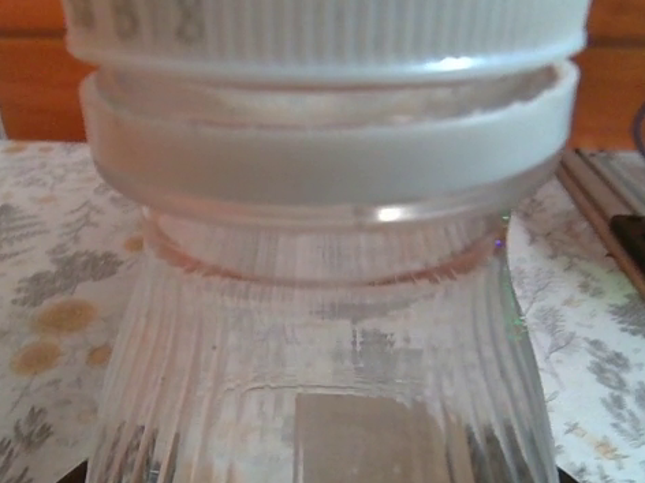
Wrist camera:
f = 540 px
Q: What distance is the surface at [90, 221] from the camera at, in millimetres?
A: About 467 mm
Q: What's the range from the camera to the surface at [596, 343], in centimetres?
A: About 32.8 cm
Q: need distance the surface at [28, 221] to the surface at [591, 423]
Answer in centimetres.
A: About 45.8 cm
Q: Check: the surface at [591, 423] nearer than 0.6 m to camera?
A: Yes
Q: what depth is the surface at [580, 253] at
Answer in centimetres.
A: About 43.2 cm
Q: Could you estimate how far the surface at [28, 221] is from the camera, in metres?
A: About 0.465 m
